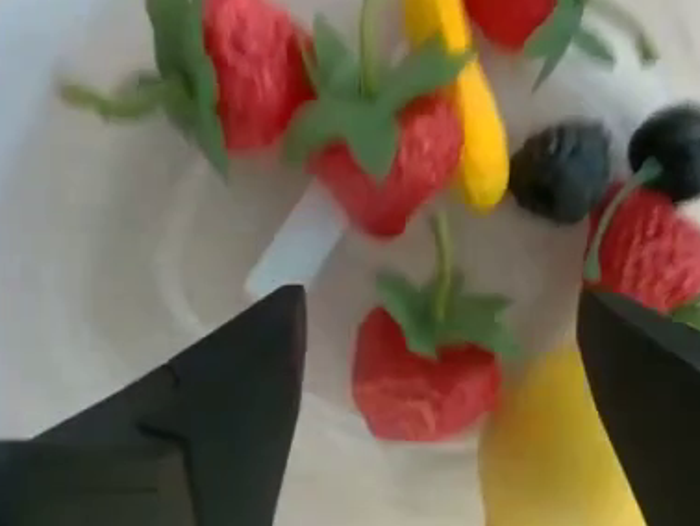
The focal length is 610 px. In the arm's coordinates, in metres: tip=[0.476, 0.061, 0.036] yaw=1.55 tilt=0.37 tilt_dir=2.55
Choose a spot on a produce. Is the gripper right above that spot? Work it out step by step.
Produce: pixel (415, 375)
Spot straight below the gripper: (424, 283)
Offset right in the picture ~ -0.005 m
Offset up in the picture ~ -0.017 m
Picture right, in the arm's axes = (cos(yaw), sin(yaw)) = (cos(1.55), sin(1.55)) = (0.021, 1.000)
Picture up, in the arm's axes = (-sin(yaw), cos(yaw)) = (-1.000, 0.021)
Move = offset right * picture right + offset up * picture up = -0.005 * (0.021, 1.000) + (-0.017) * (-1.000, 0.021) = (0.017, -0.005) m
Target = tip + move = (0.476, 0.061) + (0.017, -0.005) = (0.493, 0.056) m
Length of the move = sqrt(0.017**2 + (-0.005)**2) = 0.018 m
Lined up (within 0.02 m)? 0.018 < 0.02, so yes
